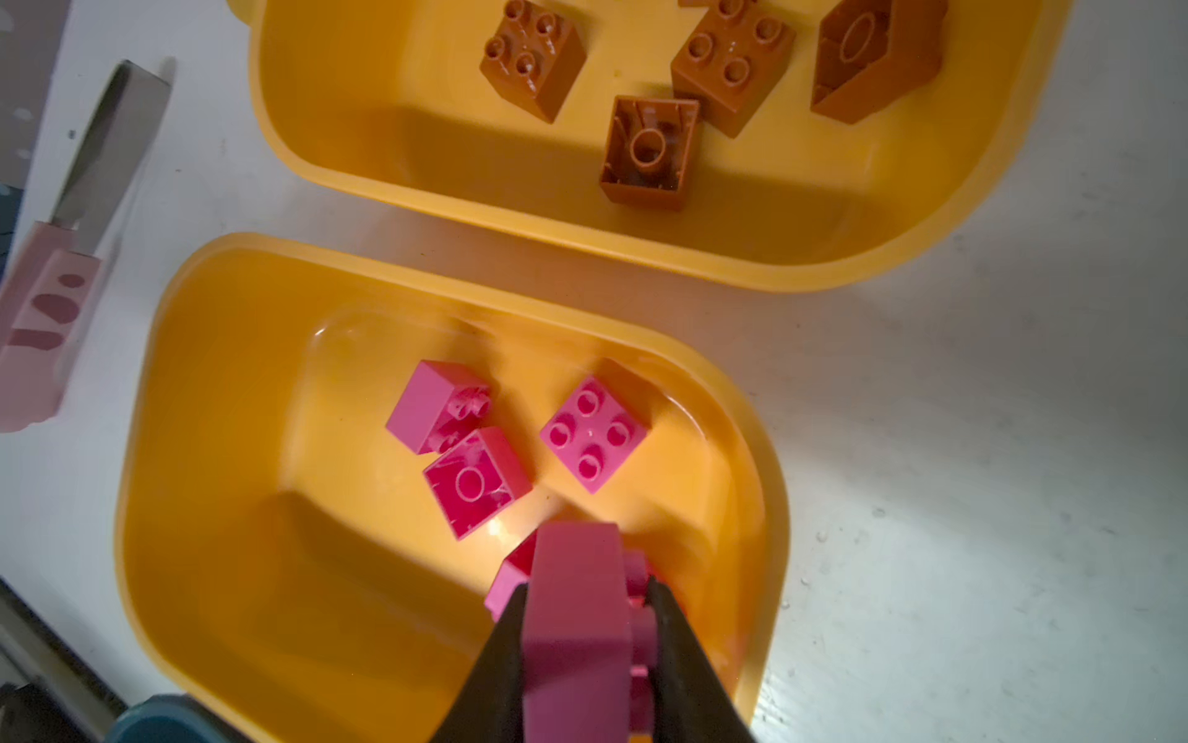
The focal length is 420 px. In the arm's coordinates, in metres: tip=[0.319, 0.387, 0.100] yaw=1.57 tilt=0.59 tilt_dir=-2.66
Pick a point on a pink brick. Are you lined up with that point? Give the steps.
Pink brick: at (591, 434)
Where the gripper would land: (592, 605)
Offset right in the picture ≈ -0.020 m
Offset up in the picture ≈ 0.030 m
Picture right, in the arm's axes = (cos(yaw), sin(yaw)) = (cos(1.57), sin(1.57)) = (0.001, 1.000)
Picture up, in the arm's axes = (-sin(yaw), cos(yaw)) = (-1.000, 0.001)
Move = offset right · picture right + offset up · picture up = -0.020 · (0.001, 1.000) + 0.030 · (-1.000, 0.001) = (-0.030, -0.020) m
Target = tip + move = (0.319, 0.387) + (-0.030, -0.020) = (0.289, 0.367) m
Distance to move = √((-0.030)² + (-0.020)²) = 0.036 m
Lined up (within 0.02 m)? 0.036 ≥ 0.02, so no
